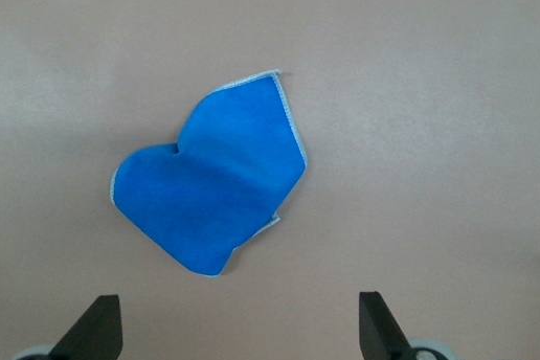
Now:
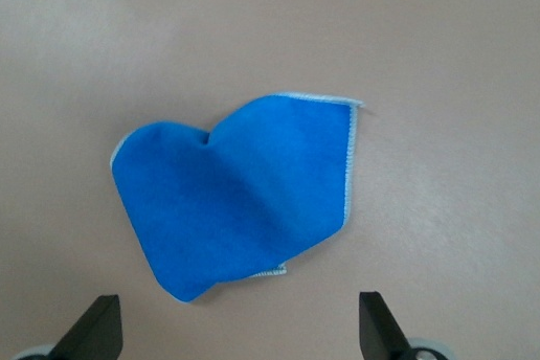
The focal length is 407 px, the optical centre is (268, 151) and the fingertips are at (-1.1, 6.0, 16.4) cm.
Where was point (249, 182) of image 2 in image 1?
[222, 166]
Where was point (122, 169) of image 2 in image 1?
[123, 200]
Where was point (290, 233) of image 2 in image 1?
[269, 189]
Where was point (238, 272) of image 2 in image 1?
[244, 235]
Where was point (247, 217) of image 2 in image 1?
[232, 192]
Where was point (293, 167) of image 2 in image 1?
[250, 140]
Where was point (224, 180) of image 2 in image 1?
[203, 172]
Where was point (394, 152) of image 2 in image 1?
[318, 95]
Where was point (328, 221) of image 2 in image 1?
[292, 168]
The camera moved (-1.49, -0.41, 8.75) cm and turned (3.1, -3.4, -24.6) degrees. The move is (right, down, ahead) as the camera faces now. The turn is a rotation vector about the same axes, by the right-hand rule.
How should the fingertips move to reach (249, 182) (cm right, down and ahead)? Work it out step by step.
Same point in image 1: (222, 166)
Lens distortion: small
With the camera's turn undone = (222, 166) rotated by (-3.1, 3.4, 24.6) degrees = (239, 172)
Disparity in x = 239 - 249 = -10 px
Pixels from centre = 239 - 268 = -29 px
Depth = (focal length * move right - pixels from centre * move ahead) / disparity = (407 * (-1.49) - (-29) * 8.75) / (-10) = (-606.43 - (-253.75)) / (-10) = -352.68 / (-10) = 35.3 cm
Right of the camera = (x - centre x) * depth / focal length = (249 - 268) * 35.3 / 407 = -1.6 cm
Down from the camera = (y - centre y) * depth / focal length = (182 - 151) * 35.3 / 407 = 2.7 cm
Offset = (right, down, depth) - fingertips = (-1.6, 2.7, 35.3) - (-1.1, 6.0, 16.4) = (-0.5, -3.3, 18.9) cm
Would the fingertips close on that exact spot? no
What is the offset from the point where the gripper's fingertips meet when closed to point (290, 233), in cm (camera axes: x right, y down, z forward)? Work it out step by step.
Same point in image 1: (269, 189)
Lens distortion: small
With the camera's turn undone = (269, 189) rotated by (-3.1, 3.4, 24.6) degrees = (272, 213)
Disparity in y = 213 - 233 = -20 px
Pixels from centre = 213 - 151 = 62 px
Depth = (focal length * move down - pixels from centre * move ahead) / disparity = (407 * (-0.41) - 62 * 8.75) / (-20) = (-166.87 - 542.5) / (-20) = -709.37 / (-20) = 35.5 cm
Right of the camera = (x - centre x) * depth / focal length = (290 - 268) * 35.5 / 407 = 1.9 cm
Down from the camera = (y - centre y) * depth / focal length = (233 - 151) * 35.5 / 407 = 7.2 cm
Offset = (right, down, depth) - fingertips = (1.9, 7.2, 35.5) - (-1.1, 6.0, 16.4) = (3.0, 1.2, 19.1) cm
Would the fingertips close on that exact spot? no
